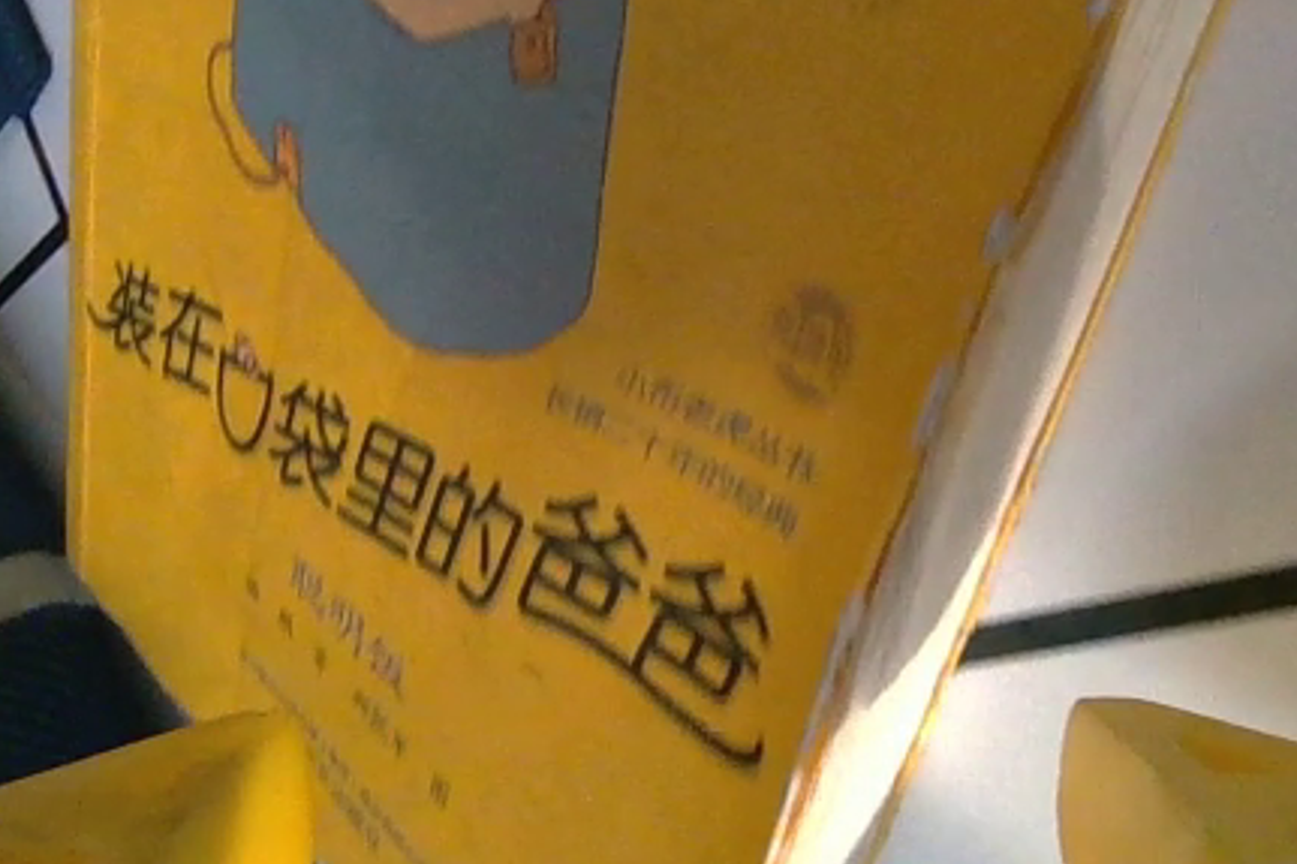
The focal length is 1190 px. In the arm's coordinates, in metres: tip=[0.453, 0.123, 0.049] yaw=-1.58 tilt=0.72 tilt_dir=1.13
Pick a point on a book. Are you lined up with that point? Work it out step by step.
Book: at (642, 19)
Spot straight below the gripper: (757, 715)
Error right in the picture ≈ -0.013 m
Error up in the picture ≈ 0.058 m
Picture right, in the arm's axes = (cos(yaw), sin(yaw)) = (cos(-1.58), sin(-1.58)) = (-0.009, -1.000)
Picture up, in the arm's axes = (-sin(yaw), cos(yaw)) = (1.000, -0.009)
Move = error right × picture right + error up × picture up = -0.013 × (-0.009, -1.000) + 0.058 × (1.000, -0.009) = (0.058, 0.012) m
Goal = tip + move = (0.453, 0.123) + (0.058, 0.012) = (0.511, 0.135) m
Length of the move = √(0.058² + 0.012²) = 0.059 m
Lined up (within 0.02 m)? 0.059 ≥ 0.02, so no
